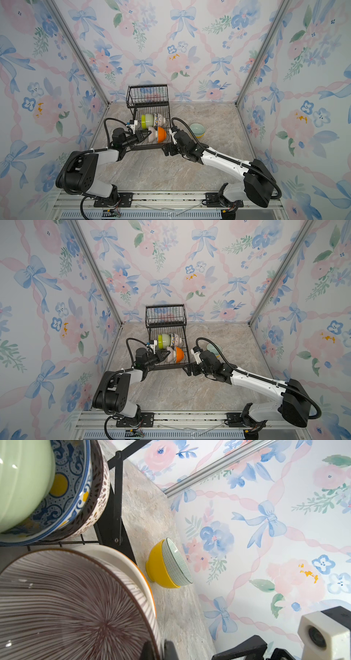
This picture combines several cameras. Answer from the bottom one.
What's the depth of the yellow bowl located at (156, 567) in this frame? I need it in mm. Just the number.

372

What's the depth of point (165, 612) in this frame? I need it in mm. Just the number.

414

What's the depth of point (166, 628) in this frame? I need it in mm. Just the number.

395

